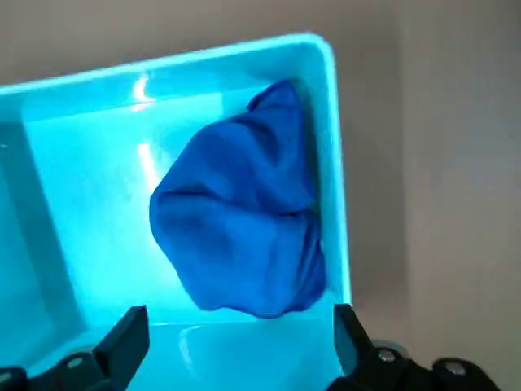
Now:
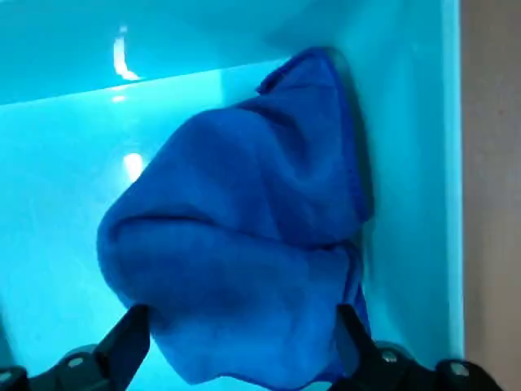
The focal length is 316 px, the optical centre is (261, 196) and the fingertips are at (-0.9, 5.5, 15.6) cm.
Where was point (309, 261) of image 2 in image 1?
[280, 224]
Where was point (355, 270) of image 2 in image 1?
[312, 231]
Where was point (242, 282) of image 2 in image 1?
[236, 236]
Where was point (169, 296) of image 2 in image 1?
[192, 247]
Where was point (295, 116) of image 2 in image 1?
[271, 127]
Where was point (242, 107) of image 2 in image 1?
[236, 121]
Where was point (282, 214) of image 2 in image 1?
[261, 192]
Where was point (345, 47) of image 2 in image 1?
[306, 80]
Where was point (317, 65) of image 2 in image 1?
[286, 92]
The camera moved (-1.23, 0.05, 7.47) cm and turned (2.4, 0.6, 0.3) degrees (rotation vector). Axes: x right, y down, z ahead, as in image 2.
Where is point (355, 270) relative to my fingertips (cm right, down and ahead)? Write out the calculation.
Same point in image 1: (312, 231)
Lens distortion: small
Corrected for the turn = (312, 231) rotated by (-2.4, -0.6, -0.3) degrees = (309, 244)
Parallax in x = 309 - 355 = -46 px
Pixels from centre = 309 - 261 = 48 px
Depth = (focal length × move right - pixels from centre × move ahead) / parallax = (316 × (-1.23) - 48 × 7.47) / (-46) = (-388.68 - 358.56) / (-46) = -747.24 / (-46) = 16.2 cm
Right of the camera = (x - centre x) × depth / focal length = (355 - 261) × 16.2 / 316 = 4.8 cm
Down from the camera = (y - centre y) × depth / focal length = (270 - 196) × 16.2 / 316 = 3.8 cm
From the fingertips = (right, down, depth) - fingertips = (4.8, 3.8, 16.2) - (-0.9, 5.5, 15.6) = (5.7, -1.7, 0.6) cm
Would closing now pinch that exact spot? no
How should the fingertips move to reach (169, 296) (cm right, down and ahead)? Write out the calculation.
Same point in image 1: (192, 247)
Lens distortion: small
Corrected for the turn = (192, 247) rotated by (-2.4, -0.6, -0.3) degrees = (188, 261)
Parallax in y = 261 - 296 = -35 px
Pixels from centre = 261 - 196 = 65 px
Depth = (focal length × move down - pixels from centre × move ahead) / parallax = (316 × 0.05 - 65 × 7.47) / (-35) = (15.8 - 485.55) / (-35) = -469.75 / (-35) = 13.4 cm
Right of the camera = (x - centre x) × depth / focal length = (169 - 261) × 13.4 / 316 = -3.9 cm
Down from the camera = (y - centre y) × depth / focal length = (296 - 196) × 13.4 / 316 = 4.2 cm
From the fingertips = (right, down, depth) - fingertips = (-3.9, 4.2, 13.4) - (-0.9, 5.5, 15.6) = (-3.0, -1.3, -2.2) cm
Would closing now pinch that exact spot? maybe
